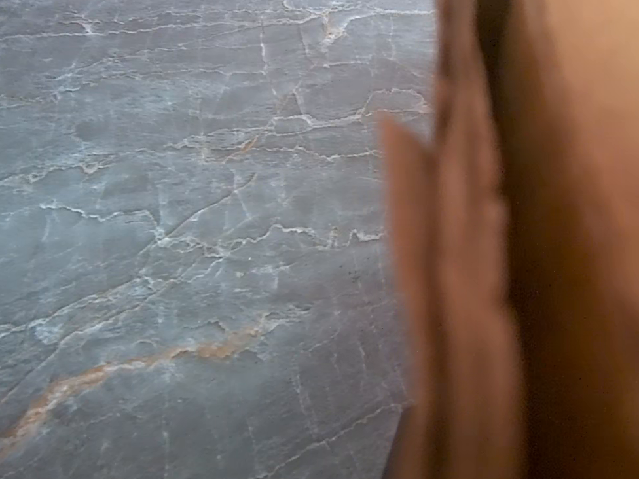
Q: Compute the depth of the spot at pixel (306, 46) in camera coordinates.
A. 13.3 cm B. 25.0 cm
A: B. 25.0 cm
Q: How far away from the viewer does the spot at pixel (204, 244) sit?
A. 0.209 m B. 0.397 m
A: A. 0.209 m
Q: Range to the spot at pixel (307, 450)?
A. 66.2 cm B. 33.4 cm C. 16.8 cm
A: C. 16.8 cm
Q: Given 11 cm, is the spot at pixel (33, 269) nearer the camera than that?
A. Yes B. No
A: B. No
